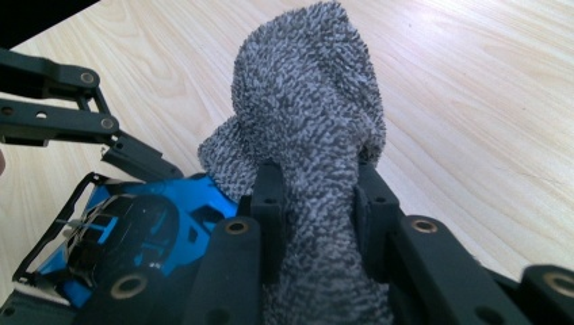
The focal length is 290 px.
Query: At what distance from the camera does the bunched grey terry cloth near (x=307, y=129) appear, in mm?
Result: The depth at the bunched grey terry cloth near (x=307, y=129) is 90 mm.
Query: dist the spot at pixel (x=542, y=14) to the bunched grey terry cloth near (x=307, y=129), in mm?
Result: The Euclidean distance from the spot at pixel (x=542, y=14) to the bunched grey terry cloth near (x=307, y=129) measures 312 mm.
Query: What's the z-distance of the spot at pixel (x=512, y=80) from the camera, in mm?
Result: The camera is separated from the spot at pixel (x=512, y=80) by 240 mm.
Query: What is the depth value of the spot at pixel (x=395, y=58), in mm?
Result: In camera coordinates, the spot at pixel (x=395, y=58) has a depth of 266 mm.
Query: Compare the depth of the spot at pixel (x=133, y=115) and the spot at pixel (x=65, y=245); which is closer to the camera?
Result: Between the spot at pixel (x=133, y=115) and the spot at pixel (x=65, y=245), the one closer to the camera is the spot at pixel (x=65, y=245).
